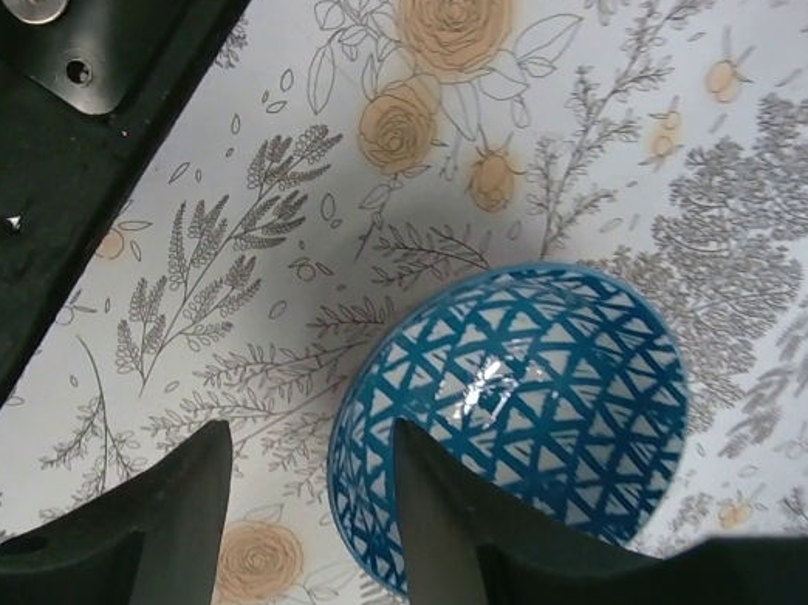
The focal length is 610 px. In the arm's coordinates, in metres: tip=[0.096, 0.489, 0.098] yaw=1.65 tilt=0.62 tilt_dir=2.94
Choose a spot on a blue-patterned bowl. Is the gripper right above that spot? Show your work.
Blue-patterned bowl: pixel (540, 370)
Spot straight below the gripper: (271, 350)
Error right in the picture ≈ 0.098 m
Error up in the picture ≈ -0.008 m
Picture right, in the arm's axes = (cos(yaw), sin(yaw)) = (cos(1.65), sin(1.65)) = (-0.079, 0.997)
Picture up, in the arm's axes = (-sin(yaw), cos(yaw)) = (-0.997, -0.079)
Move = error right × picture right + error up × picture up = 0.098 × (-0.079, 0.997) + (-0.008) × (-0.997, -0.079) = (0.000, 0.098) m
Goal = tip + move = (0.096, 0.489) + (0.000, 0.098) = (0.096, 0.587) m
Length of the move = √(0.000² + 0.098²) = 0.098 m
Lined up (within 0.02 m)? 0.098 ≥ 0.02, so no
